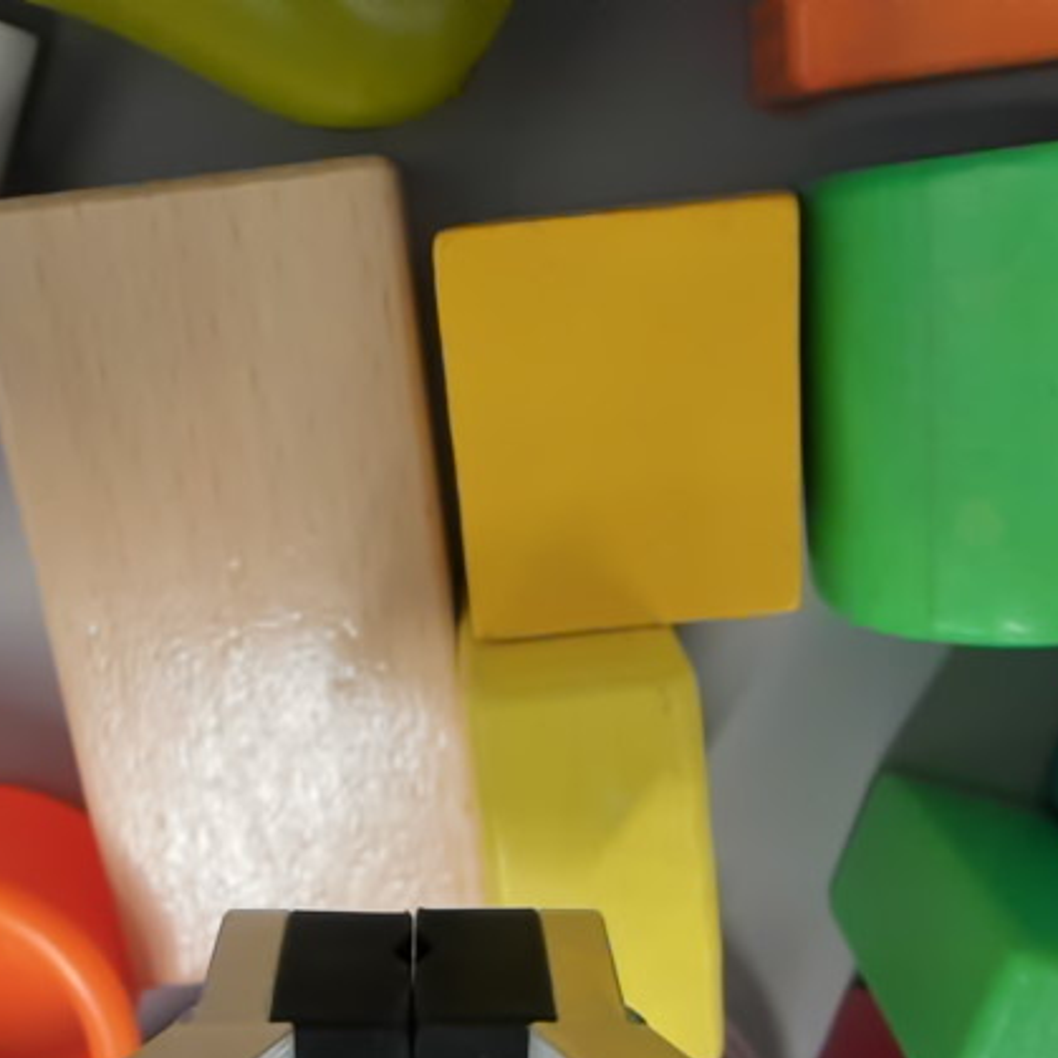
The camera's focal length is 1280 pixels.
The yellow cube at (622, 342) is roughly 33 mm across.
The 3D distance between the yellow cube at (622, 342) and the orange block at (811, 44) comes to 35 mm.
